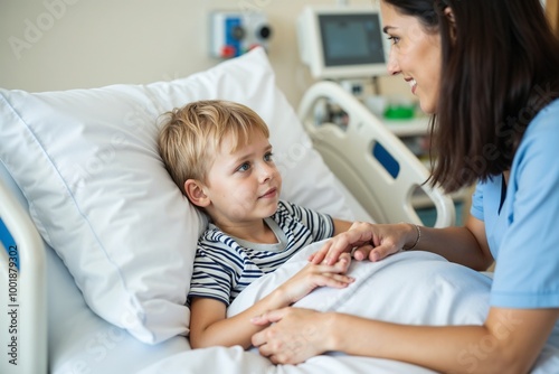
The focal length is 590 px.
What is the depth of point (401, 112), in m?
2.673
